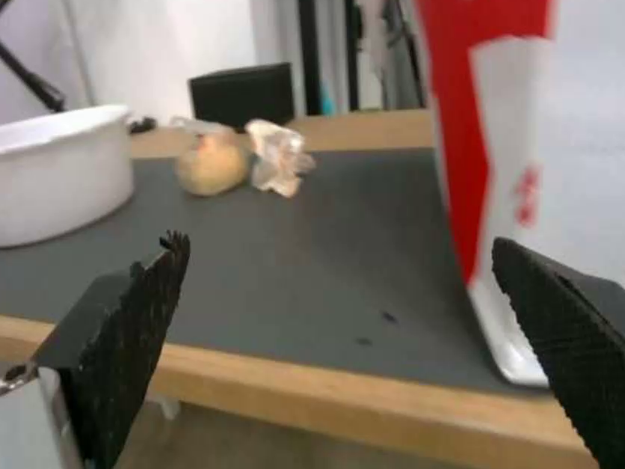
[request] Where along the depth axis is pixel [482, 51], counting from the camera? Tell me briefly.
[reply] Around 0.184 m.
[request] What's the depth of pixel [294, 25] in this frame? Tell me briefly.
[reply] 1.071 m from the camera.
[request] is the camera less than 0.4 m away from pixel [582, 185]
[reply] yes
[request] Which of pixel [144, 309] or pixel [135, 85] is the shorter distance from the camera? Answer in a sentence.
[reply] Pixel [144, 309] is closer.
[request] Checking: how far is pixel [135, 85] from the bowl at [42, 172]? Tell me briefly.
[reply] Straight line: 0.686 m.
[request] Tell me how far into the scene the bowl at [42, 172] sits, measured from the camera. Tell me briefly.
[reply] Looks like 0.399 m.
